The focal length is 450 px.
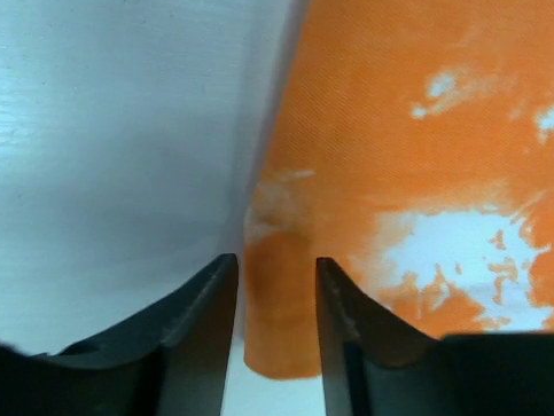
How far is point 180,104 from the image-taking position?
138 mm

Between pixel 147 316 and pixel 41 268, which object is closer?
pixel 147 316

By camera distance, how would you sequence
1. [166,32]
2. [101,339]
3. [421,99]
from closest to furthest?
[101,339] → [166,32] → [421,99]

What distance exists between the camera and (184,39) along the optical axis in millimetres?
131

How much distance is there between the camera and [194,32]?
13.1cm

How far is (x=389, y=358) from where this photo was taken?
0.212ft

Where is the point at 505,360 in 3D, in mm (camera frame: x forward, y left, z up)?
(32, -17, -11)

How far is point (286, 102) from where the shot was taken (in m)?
0.146

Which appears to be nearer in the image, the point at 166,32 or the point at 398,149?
the point at 166,32

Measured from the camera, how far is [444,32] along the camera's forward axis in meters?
0.141

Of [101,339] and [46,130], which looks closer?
[101,339]

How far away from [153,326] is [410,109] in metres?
0.109

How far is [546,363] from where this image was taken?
0.032 metres

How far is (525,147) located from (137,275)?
153 millimetres

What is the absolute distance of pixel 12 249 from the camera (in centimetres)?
14.0

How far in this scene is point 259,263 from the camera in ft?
0.540

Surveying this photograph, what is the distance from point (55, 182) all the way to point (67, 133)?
16mm

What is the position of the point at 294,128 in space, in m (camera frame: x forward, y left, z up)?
(0.148, -0.006, 0.026)

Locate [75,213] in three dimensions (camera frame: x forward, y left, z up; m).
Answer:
(0.142, 0.063, -0.002)

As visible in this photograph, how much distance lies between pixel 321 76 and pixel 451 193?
0.069 metres

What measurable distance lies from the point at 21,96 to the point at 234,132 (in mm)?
61

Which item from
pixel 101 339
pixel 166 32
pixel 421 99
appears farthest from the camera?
pixel 421 99

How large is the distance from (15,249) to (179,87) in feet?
0.234
